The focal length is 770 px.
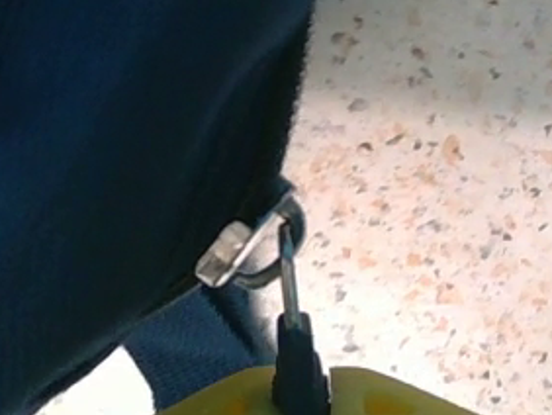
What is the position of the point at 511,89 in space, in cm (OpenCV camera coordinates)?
(4.4, -2.2, 14.0)

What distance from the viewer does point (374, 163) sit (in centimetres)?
14.7

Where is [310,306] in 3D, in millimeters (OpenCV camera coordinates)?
(7, 20, 158)

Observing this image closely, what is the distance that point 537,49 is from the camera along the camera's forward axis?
137 mm

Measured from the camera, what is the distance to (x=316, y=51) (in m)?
0.142

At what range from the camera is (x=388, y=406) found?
0.082 metres

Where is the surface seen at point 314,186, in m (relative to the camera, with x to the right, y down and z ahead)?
(0.008, -0.004, 0.150)

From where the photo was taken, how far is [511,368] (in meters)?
0.156

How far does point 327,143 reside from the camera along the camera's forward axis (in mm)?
147

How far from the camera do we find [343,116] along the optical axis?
5.72 inches

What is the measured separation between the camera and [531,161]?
0.143 metres

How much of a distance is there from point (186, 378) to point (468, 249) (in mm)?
61

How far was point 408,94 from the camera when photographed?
0.142 metres

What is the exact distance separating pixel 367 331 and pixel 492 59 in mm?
60

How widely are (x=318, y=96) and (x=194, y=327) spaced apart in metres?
0.051
